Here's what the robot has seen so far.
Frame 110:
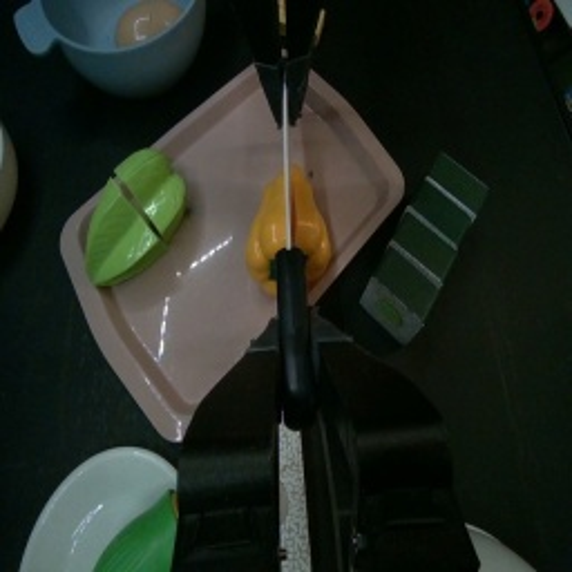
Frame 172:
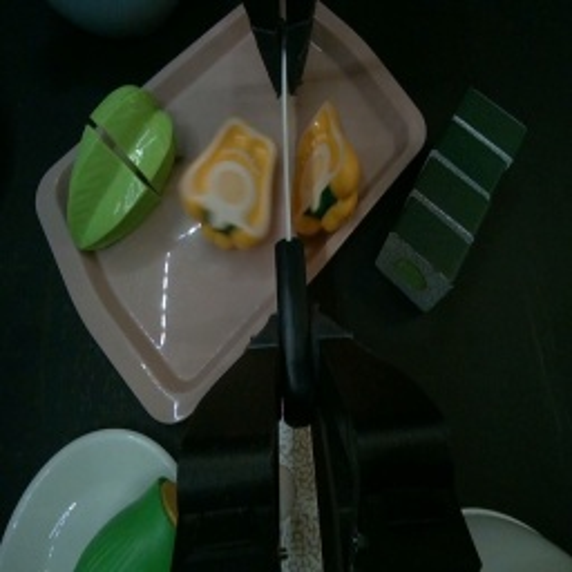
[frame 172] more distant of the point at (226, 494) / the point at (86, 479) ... point at (86, 479)
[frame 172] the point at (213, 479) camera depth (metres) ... 0.069
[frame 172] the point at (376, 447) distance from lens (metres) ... 0.072
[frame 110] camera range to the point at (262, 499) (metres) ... 0.069
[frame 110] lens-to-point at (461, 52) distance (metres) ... 0.327
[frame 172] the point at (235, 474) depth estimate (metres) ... 0.069
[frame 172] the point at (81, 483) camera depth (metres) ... 0.181
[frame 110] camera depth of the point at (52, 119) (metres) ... 0.311
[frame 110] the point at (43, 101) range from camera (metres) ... 0.316
